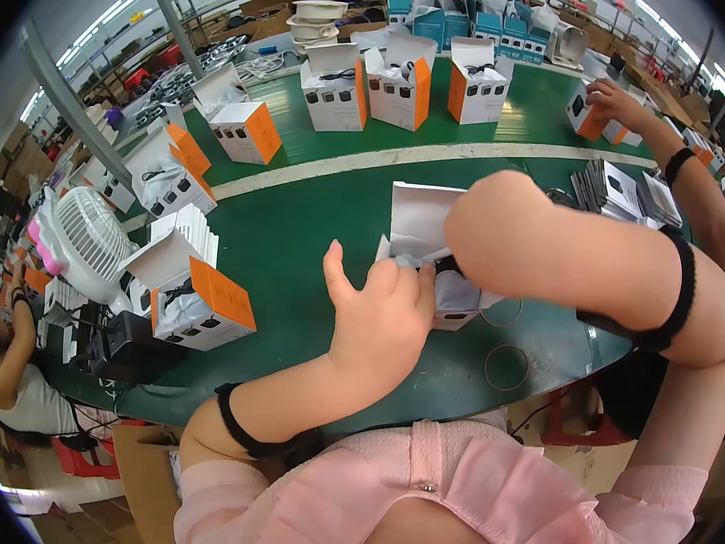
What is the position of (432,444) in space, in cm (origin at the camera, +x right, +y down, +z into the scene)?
(6.5, 16.2, 22.0)

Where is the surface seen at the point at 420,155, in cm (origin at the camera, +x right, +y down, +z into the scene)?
(10.1, -20.3, 44.8)

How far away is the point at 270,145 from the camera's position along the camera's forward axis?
18.45 inches

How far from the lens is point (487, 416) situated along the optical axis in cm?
45.4

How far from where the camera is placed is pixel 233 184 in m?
0.465

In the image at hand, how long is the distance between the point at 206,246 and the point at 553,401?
1.129 m

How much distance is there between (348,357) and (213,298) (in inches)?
6.55

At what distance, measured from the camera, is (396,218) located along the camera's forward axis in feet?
0.810

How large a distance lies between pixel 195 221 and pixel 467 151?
1.539ft

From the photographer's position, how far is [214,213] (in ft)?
1.476

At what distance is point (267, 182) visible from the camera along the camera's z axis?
45.5cm

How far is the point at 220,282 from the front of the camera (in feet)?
0.986

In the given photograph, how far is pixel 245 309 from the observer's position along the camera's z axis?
34.7 cm

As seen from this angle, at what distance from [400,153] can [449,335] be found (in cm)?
31.1

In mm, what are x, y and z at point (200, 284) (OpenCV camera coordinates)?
(-162, 12, 244)

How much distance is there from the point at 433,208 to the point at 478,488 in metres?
0.244

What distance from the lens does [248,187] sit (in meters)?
0.458
